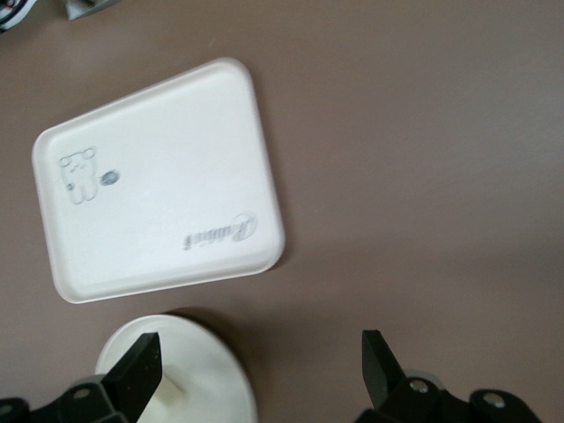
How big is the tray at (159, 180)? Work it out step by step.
Physical size ≈ 22.1 cm
Edges: (134, 94), (175, 286)
Size in pixels = √((175 − 134)² + (286 − 94)²) = 196 px
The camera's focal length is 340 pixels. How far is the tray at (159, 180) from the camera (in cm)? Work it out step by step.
Distance = focal length × physical size / size in pixels = 340 × 22.1 / 196 = 38.3 cm
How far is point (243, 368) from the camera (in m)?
0.352
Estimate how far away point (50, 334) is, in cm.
43.4
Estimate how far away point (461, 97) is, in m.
0.286
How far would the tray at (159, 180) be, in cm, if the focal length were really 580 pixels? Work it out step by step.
Distance = focal length × physical size / size in pixels = 580 × 22.1 / 196 = 65.4 cm
